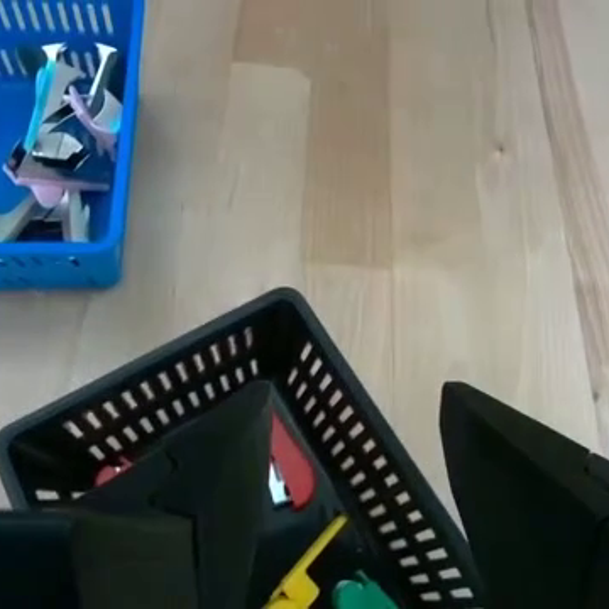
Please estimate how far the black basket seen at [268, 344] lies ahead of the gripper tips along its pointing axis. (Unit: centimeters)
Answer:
I'd say 10.6 cm.
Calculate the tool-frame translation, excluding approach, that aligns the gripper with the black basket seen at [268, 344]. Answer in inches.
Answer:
Shift 1.0 in left and 1.3 in down.
